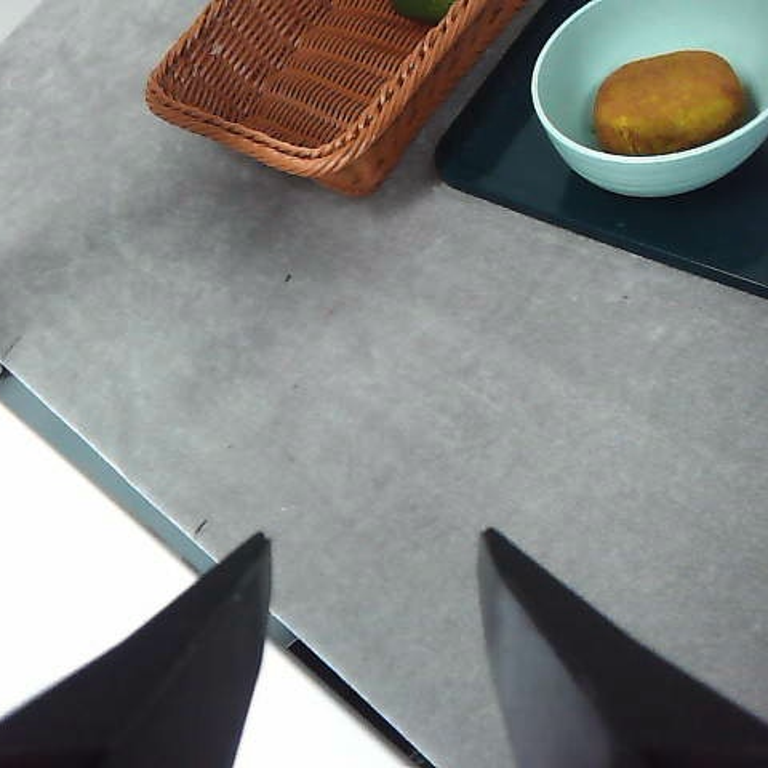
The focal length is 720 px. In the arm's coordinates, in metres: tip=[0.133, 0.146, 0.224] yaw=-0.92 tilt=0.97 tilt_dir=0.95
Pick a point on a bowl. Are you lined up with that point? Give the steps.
Bowl: at (581, 96)
Where the gripper would land, going straight down: (572, 703)
Gap right in the image ≈ 0.049 m
Gap up in the image ≈ 0.292 m
Image right, in the arm's axes = (cos(yaw), sin(yaw)) = (cos(-0.92), sin(-0.92)) = (0.606, -0.796)
Image up, in the arm's axes = (-sin(yaw), cos(yaw)) = (0.796, 0.606)
Move = gap right * image right + gap up * image up = 0.049 * (0.606, -0.796) + 0.292 * (0.796, 0.606) = (0.262, 0.138) m
Goal = tip + move = (0.133, 0.146) + (0.262, 0.138) = (0.395, 0.284) m
Distance to move = sqrt(0.262^2 + 0.138^2) = 0.296 m
Lined up (within 0.02 m)? 0.296 >= 0.02, so no
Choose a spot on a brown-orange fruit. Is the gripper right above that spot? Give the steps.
Brown-orange fruit: at (671, 100)
Where the gripper would land, going straight down: (572, 703)
Gap right in the image ≈ 0.087 m
Gap up in the image ≈ 0.252 m
Image right, in the arm's axes = (cos(yaw), sin(yaw)) = (cos(-0.92), sin(-0.92)) = (0.606, -0.796)
Image up, in the arm's axes = (-sin(yaw), cos(yaw)) = (0.796, 0.606)
Move = gap right * image right + gap up * image up = 0.087 * (0.606, -0.796) + 0.252 * (0.796, 0.606) = (0.253, 0.083) m
Goal = tip + move = (0.133, 0.146) + (0.253, 0.083) = (0.386, 0.229) m
Distance to move = sqrt(0.253^2 + 0.083^2) = 0.266 m
Lined up (within 0.02 m)? 0.266 >= 0.02, so no
